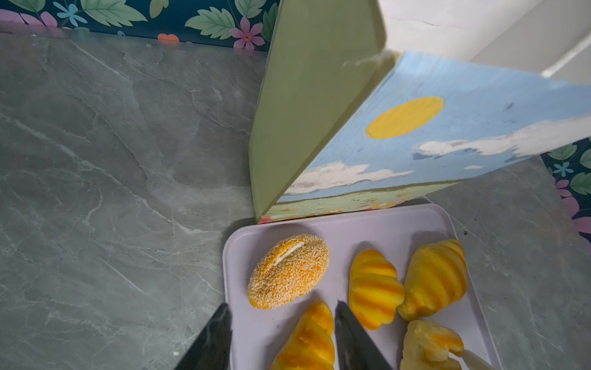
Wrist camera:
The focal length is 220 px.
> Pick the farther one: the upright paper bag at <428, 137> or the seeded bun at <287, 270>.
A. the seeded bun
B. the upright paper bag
A
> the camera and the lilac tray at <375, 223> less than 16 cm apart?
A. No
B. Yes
A
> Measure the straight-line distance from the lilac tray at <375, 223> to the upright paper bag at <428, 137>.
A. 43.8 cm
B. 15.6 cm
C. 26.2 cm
C
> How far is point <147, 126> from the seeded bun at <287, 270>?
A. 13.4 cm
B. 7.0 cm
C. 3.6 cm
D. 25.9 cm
D
